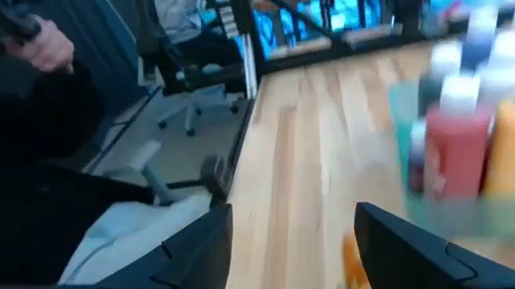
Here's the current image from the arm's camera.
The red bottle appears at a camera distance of 10.5 inches.
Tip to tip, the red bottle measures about 4.4 inches.
